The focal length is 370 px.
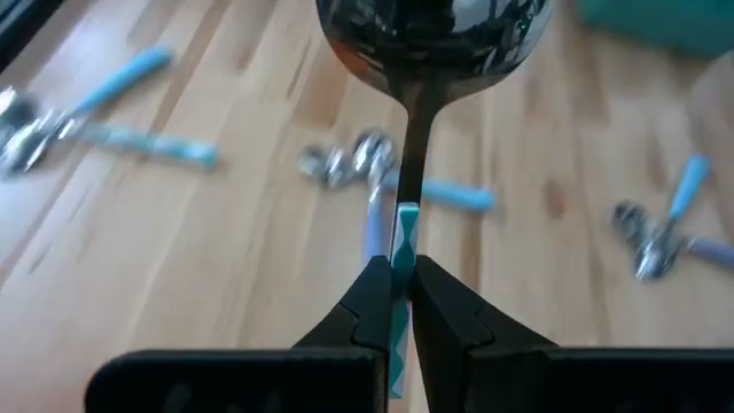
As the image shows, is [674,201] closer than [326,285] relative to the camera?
No

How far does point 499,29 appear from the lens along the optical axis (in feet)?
0.297

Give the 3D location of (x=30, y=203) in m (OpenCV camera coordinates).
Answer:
(-0.237, -0.004, 0.257)

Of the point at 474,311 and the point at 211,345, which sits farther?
the point at 211,345

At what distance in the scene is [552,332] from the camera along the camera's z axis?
264 mm

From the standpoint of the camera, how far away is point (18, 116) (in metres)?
0.286

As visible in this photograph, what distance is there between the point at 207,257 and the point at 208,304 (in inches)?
1.30

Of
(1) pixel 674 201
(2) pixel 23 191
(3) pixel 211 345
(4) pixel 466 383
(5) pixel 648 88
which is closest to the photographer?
(4) pixel 466 383

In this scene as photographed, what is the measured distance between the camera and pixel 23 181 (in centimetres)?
26.4

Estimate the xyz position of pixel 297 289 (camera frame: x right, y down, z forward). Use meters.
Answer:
(-0.049, 0.055, 0.255)

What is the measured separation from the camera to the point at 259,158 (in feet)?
0.980

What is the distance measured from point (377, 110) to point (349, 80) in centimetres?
4.3

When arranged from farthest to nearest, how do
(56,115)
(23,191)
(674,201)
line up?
(674,201) → (56,115) → (23,191)

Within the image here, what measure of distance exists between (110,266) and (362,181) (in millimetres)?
186

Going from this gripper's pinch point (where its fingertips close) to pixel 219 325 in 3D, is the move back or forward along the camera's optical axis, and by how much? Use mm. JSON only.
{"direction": "forward", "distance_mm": 128}

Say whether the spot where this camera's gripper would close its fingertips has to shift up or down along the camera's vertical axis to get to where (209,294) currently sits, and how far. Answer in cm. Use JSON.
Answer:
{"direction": "down", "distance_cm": 3.7}

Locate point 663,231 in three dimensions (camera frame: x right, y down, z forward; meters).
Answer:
(0.252, 0.019, 0.315)

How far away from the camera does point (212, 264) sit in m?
0.255

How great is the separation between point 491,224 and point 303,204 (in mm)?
150

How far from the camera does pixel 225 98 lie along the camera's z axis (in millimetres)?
322

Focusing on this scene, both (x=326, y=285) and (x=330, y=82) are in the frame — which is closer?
(x=326, y=285)

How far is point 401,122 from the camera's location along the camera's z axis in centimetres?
33.5

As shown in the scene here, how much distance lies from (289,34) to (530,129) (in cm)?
25.2

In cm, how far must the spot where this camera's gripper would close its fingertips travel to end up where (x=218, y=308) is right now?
17.8

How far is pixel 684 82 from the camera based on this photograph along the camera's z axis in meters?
0.413

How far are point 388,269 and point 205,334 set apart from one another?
18.8 cm

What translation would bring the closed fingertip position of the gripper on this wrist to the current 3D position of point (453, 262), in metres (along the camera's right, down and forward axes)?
(0.053, 0.020, 0.169)
